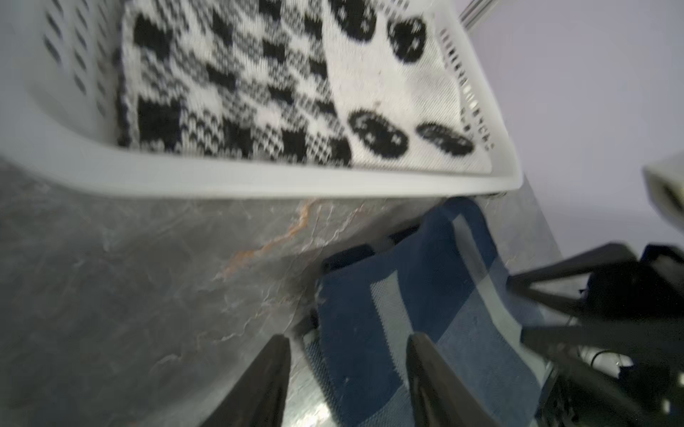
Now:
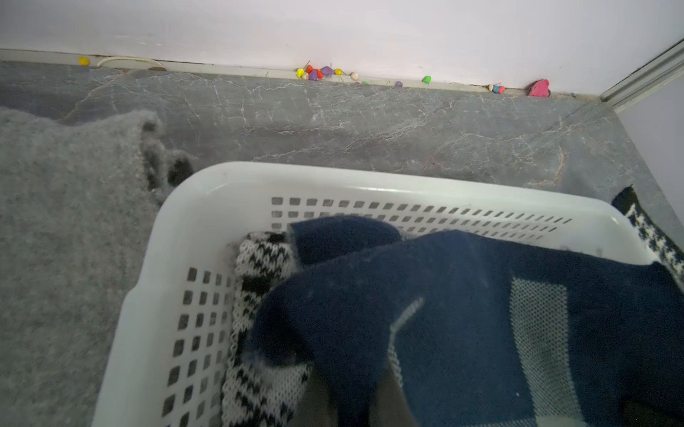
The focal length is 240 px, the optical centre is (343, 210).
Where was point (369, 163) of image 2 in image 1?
out of view
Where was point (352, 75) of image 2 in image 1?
out of view
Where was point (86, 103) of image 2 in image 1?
out of view
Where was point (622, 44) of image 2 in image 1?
out of view
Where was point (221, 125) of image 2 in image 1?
out of view
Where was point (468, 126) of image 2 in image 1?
out of view
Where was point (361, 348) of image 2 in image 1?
moved
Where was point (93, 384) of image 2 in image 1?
out of view
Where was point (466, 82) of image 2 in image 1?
out of view
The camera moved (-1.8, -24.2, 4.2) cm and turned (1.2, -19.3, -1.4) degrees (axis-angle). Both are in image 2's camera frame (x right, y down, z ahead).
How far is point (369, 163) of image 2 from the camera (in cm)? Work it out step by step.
In image 1: out of view, so can't triangulate
Depth by eye ≈ 28.1 cm
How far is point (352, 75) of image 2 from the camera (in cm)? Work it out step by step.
In image 1: out of view, so can't triangulate
Depth by eye ≈ 33.7 cm
